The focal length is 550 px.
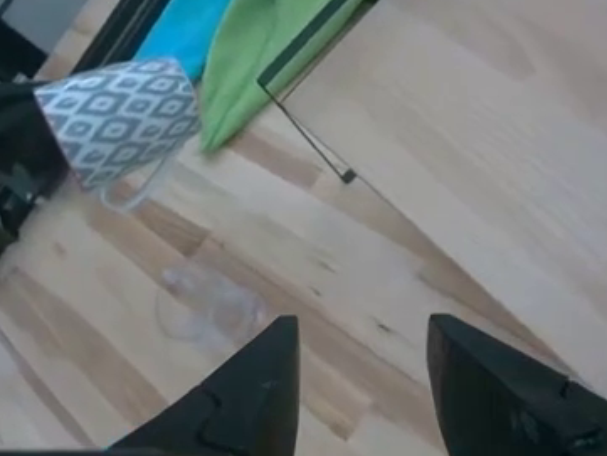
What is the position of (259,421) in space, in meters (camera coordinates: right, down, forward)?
(-0.005, 0.023, 0.065)

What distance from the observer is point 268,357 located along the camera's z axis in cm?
8.3

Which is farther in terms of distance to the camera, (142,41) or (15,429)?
(142,41)

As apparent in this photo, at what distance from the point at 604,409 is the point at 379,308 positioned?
444 millimetres

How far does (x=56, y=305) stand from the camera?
27.11 inches

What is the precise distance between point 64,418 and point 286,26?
525 millimetres

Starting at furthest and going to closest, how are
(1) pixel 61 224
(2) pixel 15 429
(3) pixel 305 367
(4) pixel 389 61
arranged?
(1) pixel 61 224 > (2) pixel 15 429 > (3) pixel 305 367 > (4) pixel 389 61

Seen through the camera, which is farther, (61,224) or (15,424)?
(61,224)

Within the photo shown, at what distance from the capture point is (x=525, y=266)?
0.319 metres

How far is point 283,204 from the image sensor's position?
589 mm

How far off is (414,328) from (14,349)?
51.7 centimetres

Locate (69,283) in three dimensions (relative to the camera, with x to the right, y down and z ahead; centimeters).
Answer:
(-29.4, 7.0, 69.0)

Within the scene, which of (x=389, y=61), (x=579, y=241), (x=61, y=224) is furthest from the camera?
(x=61, y=224)

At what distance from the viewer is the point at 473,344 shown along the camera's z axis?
8.8cm

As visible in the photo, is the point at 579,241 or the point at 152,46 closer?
the point at 579,241

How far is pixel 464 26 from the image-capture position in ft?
1.280

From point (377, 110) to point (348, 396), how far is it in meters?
0.255

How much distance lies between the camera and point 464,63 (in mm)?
380

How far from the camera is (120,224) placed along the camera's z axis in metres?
0.686

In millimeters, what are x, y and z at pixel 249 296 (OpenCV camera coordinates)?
(-56, 72, 569)

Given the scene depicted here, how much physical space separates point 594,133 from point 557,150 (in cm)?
2.3

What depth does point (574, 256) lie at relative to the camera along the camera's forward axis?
30.9 centimetres

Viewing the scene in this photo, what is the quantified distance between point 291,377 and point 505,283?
26.4 centimetres
